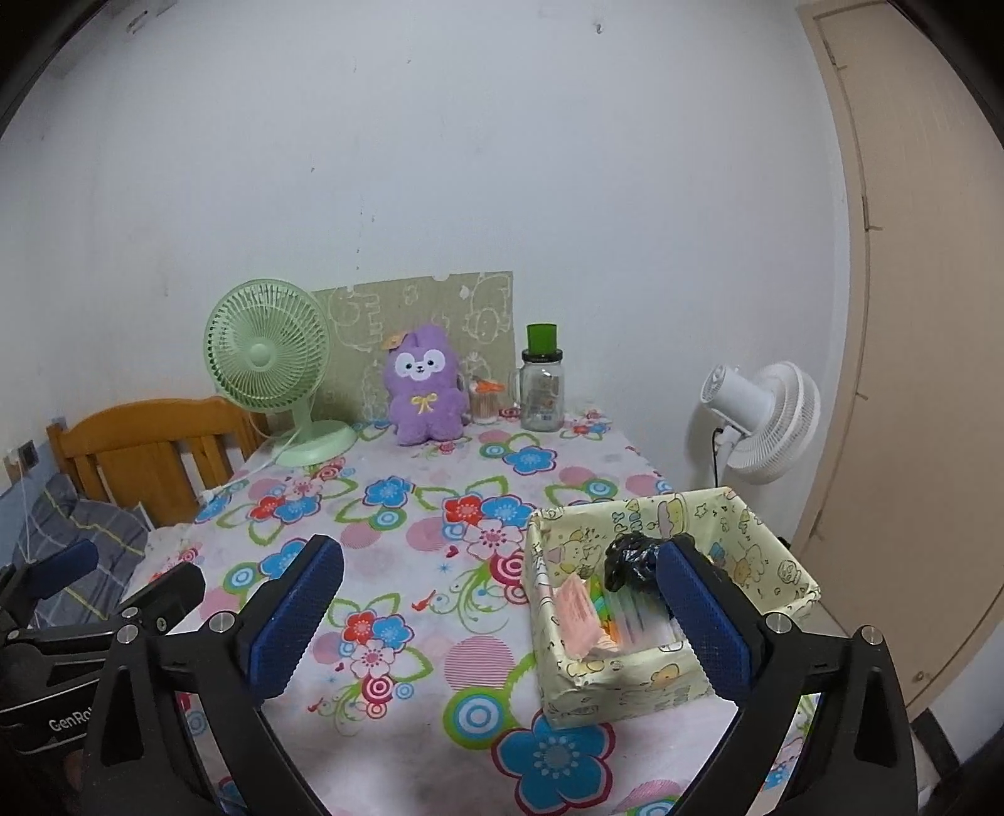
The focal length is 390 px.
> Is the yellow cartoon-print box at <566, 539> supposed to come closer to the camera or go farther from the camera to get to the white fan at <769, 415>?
Farther.
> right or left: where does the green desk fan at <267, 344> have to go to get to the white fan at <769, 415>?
Right.
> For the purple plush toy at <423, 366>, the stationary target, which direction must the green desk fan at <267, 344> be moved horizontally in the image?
Right.
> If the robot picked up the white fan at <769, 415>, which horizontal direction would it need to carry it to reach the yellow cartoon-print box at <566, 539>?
Left.
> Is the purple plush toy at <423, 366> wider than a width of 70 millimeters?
Yes.
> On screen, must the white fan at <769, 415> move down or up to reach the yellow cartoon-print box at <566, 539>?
Down.
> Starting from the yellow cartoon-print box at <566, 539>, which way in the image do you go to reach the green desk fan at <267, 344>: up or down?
Up.
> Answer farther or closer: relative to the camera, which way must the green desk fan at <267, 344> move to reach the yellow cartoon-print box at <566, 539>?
Closer.
